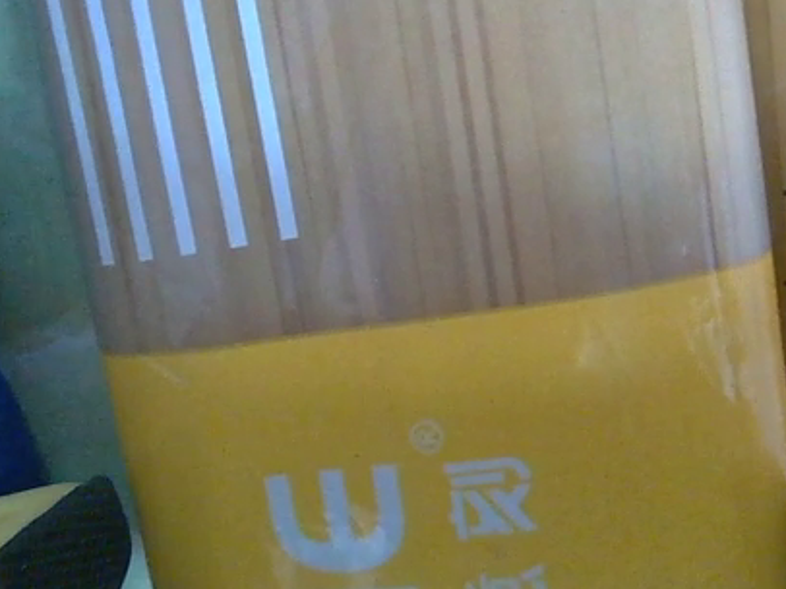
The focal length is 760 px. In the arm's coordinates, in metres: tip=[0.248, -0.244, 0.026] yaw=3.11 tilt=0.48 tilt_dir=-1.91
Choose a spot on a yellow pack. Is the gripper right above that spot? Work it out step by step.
Yellow pack: at (455, 415)
Going straight down, the gripper lands at: (463, 477)
Gap right in the image ≈ -0.004 m
Gap up in the image ≈ 0.014 m
Image right, in the arm's axes = (cos(yaw), sin(yaw)) = (cos(3.11), sin(3.11)) = (-1.000, 0.032)
Image up, in the arm's axes = (-sin(yaw), cos(yaw)) = (-0.032, -1.000)
Move = gap right × image right + gap up × image up = -0.004 × (-1.000, 0.032) + 0.014 × (-0.032, -1.000) = (0.004, -0.014) m
Goal = tip + move = (0.248, -0.244) + (0.004, -0.014) = (0.252, -0.258) m
Distance to move = √(0.004² + (-0.014)²) = 0.015 m
Lined up (within 0.02 m)? 0.015 < 0.02, so yes
